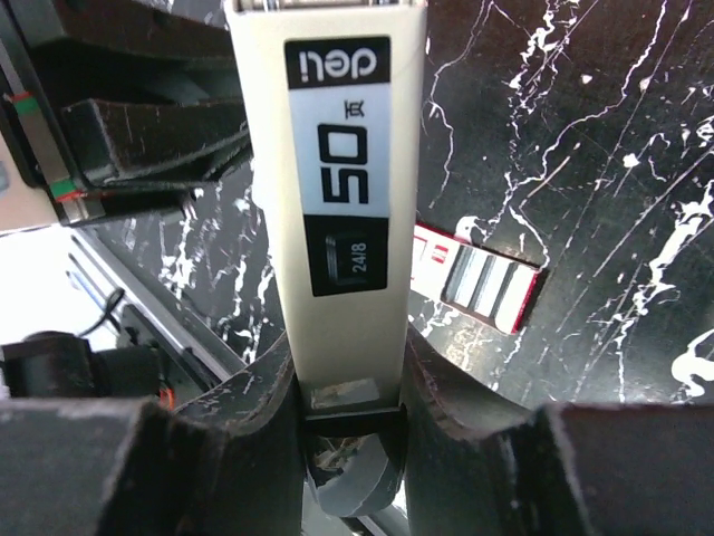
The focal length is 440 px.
Operator: For this image, determine the depth of the spot at column 346, row 130.
Robot: 6.5 cm
Operator: For this image, determine the depth of the spot at column 152, row 361.
Robot: 46.2 cm
Operator: For this image, determine the depth of the spot at column 314, row 463.
Robot: 11.6 cm
Operator: For this image, determine the depth of the spot at column 173, row 325.
Robot: 48.7 cm
Operator: For this image, determine the depth of the spot at column 304, row 389.
Robot: 9.6 cm
Operator: For this image, determine the depth of the spot at column 608, row 251.
Robot: 21.8 cm
Operator: i need the depth for the spot at column 485, row 194
Robot: 25.6 cm
Operator: Estimate, in the real 3D scene, the distance from the spot at column 314, row 463 to the spot at column 346, row 130.
Robot: 8.9 cm
